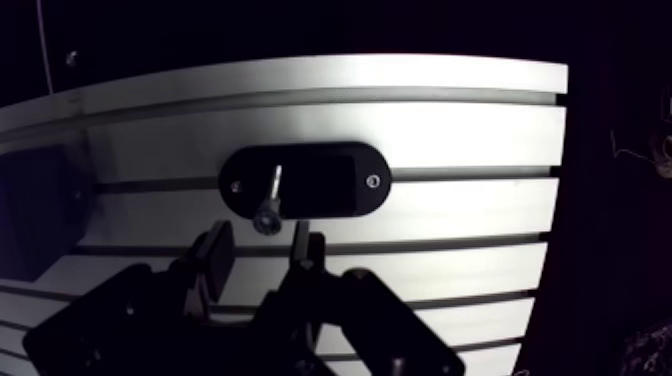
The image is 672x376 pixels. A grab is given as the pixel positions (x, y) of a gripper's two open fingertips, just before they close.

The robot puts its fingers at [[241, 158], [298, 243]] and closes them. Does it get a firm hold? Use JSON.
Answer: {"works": true}

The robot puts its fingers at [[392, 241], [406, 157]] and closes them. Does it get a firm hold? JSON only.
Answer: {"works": false, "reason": "slips"}

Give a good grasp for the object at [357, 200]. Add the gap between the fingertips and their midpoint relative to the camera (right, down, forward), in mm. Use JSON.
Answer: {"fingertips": [[296, 249], [299, 142]], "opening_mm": 64, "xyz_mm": [-19, 0, 214]}

